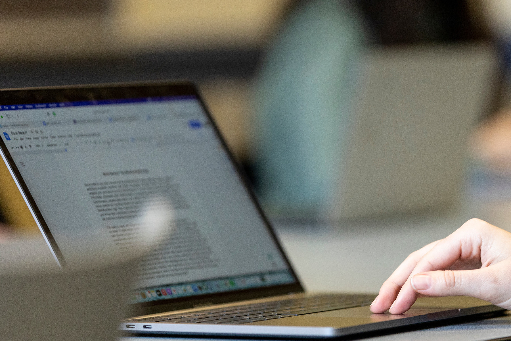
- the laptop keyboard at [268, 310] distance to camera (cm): 103.8
